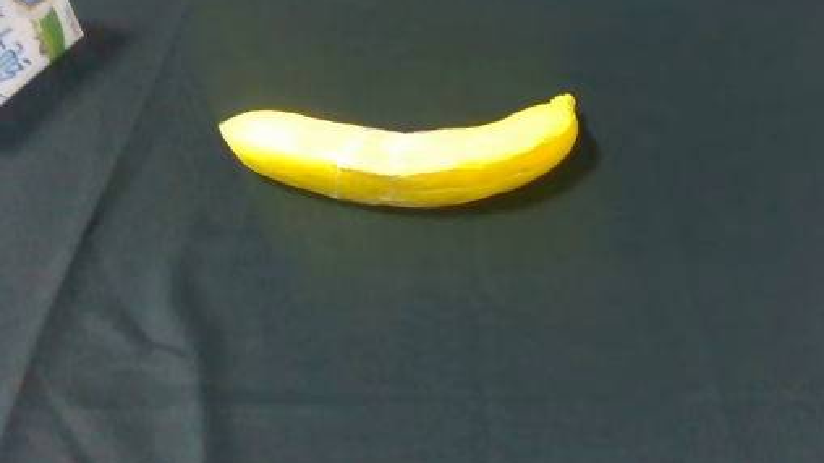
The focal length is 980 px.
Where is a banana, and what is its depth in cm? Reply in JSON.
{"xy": [455, 165], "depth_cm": 48.1}
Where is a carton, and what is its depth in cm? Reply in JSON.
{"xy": [38, 16], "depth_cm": 57.6}
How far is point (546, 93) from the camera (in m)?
0.566
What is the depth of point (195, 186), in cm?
52.1
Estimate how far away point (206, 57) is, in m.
0.596
